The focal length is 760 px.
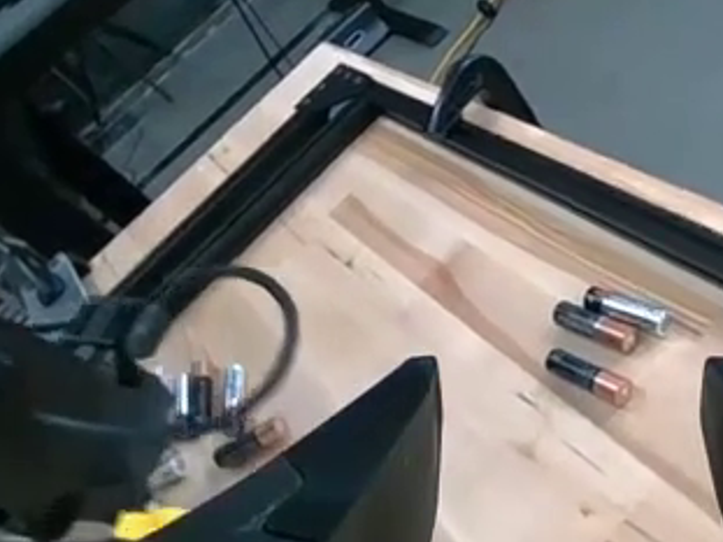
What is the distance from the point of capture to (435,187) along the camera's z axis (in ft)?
1.81

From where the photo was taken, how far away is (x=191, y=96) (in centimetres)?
320.2

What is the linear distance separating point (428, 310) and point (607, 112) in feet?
4.78

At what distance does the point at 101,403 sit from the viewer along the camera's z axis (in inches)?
13.49

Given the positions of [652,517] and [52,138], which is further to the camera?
[52,138]

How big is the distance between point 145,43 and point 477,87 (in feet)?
10.83

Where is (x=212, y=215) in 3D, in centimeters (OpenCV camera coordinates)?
(-12.2, -4.8, 67.9)

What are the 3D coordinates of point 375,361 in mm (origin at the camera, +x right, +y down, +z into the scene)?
(11, 57, 483)

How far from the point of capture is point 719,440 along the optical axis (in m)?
0.09

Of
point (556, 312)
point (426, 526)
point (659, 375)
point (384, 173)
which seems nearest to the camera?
point (426, 526)

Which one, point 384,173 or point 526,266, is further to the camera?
point 384,173

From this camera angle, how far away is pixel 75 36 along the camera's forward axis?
0.94m

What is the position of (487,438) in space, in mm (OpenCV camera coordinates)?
(68, 89, 399)

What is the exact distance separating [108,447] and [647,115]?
1607 millimetres

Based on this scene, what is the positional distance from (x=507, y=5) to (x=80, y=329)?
7.023 feet

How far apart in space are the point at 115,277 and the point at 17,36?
13.91 inches

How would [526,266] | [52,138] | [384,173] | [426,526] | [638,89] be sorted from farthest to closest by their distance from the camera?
[638,89] → [52,138] → [384,173] → [526,266] → [426,526]

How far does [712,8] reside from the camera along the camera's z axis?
1.78 metres

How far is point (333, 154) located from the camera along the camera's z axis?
0.65 meters

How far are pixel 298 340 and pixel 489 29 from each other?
1.99 metres

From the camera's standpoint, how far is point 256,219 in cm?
64.8

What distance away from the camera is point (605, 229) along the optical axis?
0.43 m

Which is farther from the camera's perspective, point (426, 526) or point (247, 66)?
point (247, 66)
